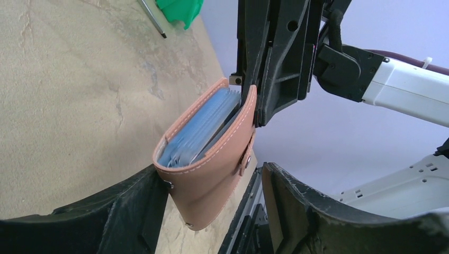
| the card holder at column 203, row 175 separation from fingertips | 34 mm |
